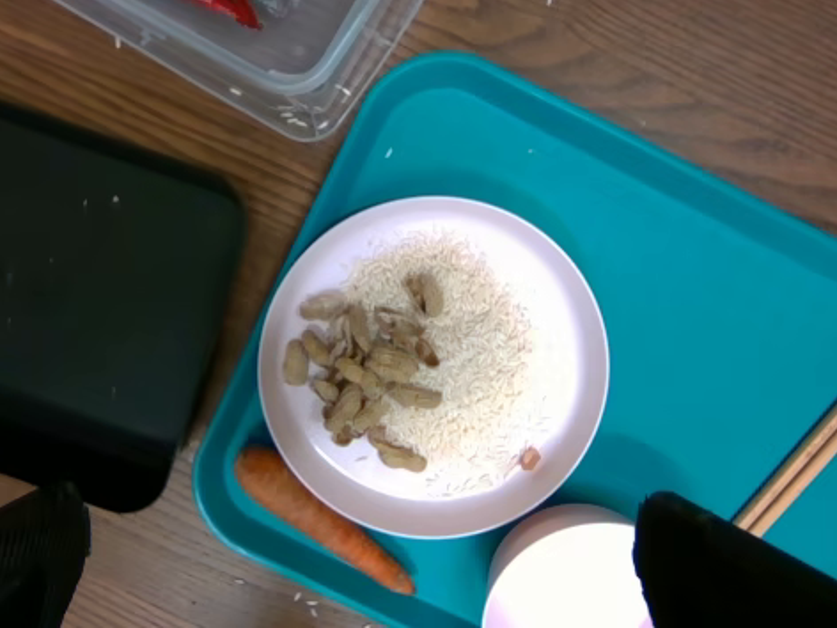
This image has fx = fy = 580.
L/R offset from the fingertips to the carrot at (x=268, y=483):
left: 5.1 cm
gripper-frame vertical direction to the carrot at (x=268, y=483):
down
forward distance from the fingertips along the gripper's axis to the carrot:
16.9 cm
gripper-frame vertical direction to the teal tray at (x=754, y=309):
down
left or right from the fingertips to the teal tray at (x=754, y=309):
right
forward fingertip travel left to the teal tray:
21.4 cm
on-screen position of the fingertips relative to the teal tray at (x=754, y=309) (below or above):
below
